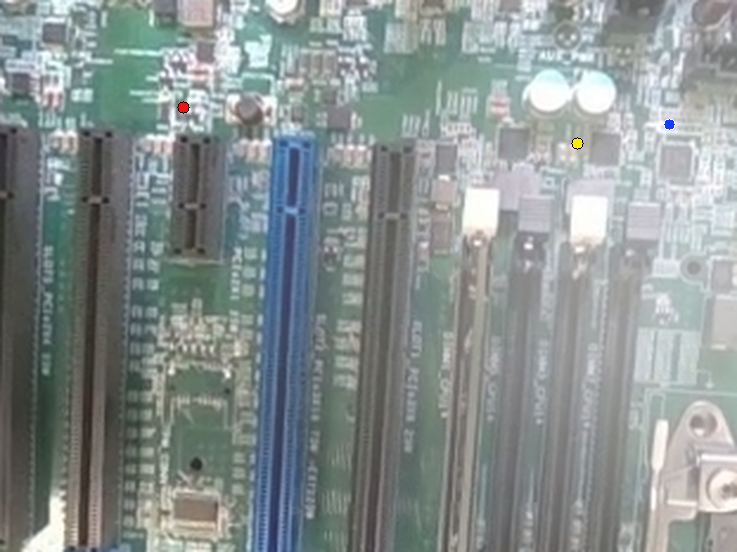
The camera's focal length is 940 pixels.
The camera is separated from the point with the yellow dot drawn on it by 20 centimeters.
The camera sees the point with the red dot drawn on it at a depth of 20 centimeters.
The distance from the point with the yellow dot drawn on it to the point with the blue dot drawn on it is 2 centimeters.
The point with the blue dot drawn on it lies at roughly 20 centimeters from the camera.
